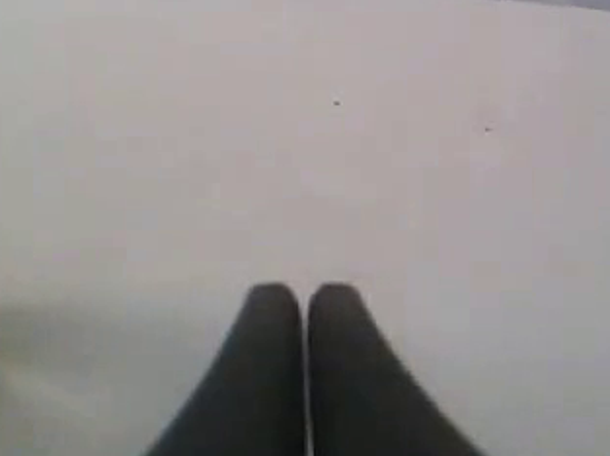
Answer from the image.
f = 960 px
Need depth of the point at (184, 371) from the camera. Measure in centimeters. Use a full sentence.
Along the camera's viewing axis, the point at (184, 371) is 44.0 cm out.
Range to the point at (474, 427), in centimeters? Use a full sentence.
The camera is separated from the point at (474, 427) by 43.1 cm.
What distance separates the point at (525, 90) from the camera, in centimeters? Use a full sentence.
The camera sees the point at (525, 90) at a depth of 55.9 cm.
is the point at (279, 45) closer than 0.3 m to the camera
no
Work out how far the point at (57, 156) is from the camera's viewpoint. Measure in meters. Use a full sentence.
The point at (57, 156) lies at roughly 0.510 m from the camera.
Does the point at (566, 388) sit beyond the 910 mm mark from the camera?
no
